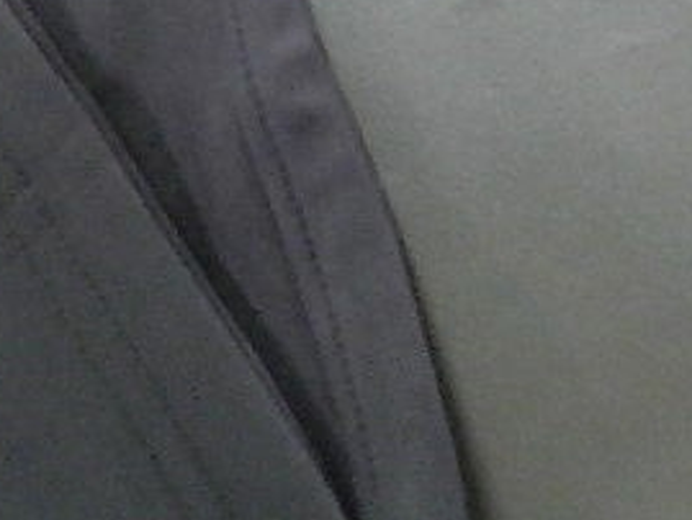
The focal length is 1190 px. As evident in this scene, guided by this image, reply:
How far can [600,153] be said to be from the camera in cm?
16.9

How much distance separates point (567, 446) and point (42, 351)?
3.22 inches

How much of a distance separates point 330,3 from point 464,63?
22 millimetres

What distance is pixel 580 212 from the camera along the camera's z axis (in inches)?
6.72

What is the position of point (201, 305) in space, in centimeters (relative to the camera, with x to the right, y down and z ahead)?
(-2.2, 0.7, 18.4)

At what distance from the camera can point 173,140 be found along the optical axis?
18.6 cm

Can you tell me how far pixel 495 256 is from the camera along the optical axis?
17.4 cm

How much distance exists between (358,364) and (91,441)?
0.144ft

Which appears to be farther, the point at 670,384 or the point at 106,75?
the point at 106,75

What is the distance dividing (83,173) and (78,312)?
0.87 inches

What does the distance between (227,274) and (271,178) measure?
17mm

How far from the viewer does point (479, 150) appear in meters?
0.17

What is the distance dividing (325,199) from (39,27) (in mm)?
57

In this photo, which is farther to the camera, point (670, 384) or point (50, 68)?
point (50, 68)

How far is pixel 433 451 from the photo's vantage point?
17.4cm

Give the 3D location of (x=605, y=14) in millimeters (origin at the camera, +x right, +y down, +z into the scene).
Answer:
(37, -35, 168)

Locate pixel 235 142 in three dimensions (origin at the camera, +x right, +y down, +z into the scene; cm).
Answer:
(-1.7, -1.8, 18.2)

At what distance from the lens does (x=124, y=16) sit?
18.8cm

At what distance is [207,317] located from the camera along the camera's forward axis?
0.18 m

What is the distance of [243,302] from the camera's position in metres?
0.18
